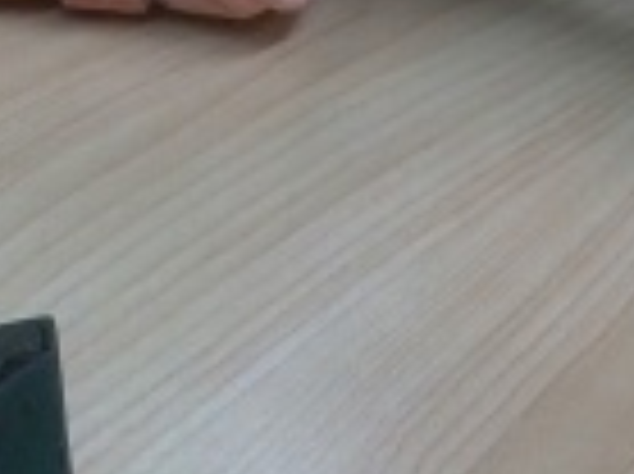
Is the surface at (x=312, y=230) nearer the camera than the surface at (x=75, y=435) is? True or false?
false
Which one is deeper in the image, the surface at (x=435, y=280) or the surface at (x=317, y=403)?
surface at (x=435, y=280)
Which one is farther, camera-wise: the surface at (x=298, y=20) or the surface at (x=166, y=334)?
surface at (x=298, y=20)
Estimate depth: the surface at (x=535, y=407). (Unit: cm)
18.1
